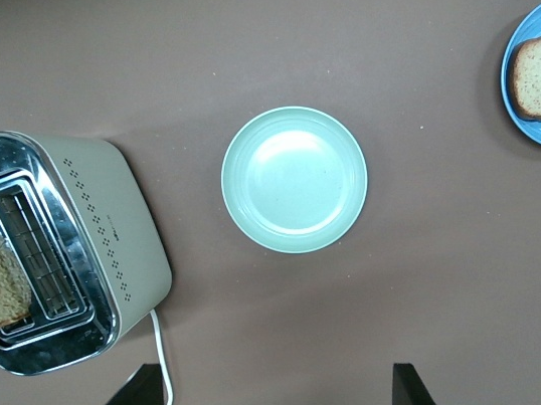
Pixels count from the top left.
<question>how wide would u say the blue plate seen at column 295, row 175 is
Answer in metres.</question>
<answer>To fit around the blue plate seen at column 295, row 175, the fingers should spread 0.198 metres.</answer>
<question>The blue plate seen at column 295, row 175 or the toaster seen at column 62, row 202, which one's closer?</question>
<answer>Comparing the toaster seen at column 62, row 202 and the blue plate seen at column 295, row 175, the smaller distance from the camera belongs to the toaster.</answer>
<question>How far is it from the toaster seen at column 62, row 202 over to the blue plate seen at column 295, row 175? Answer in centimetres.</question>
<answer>The straight-line distance between the toaster seen at column 62, row 202 and the blue plate seen at column 295, row 175 is 28.3 centimetres.</answer>
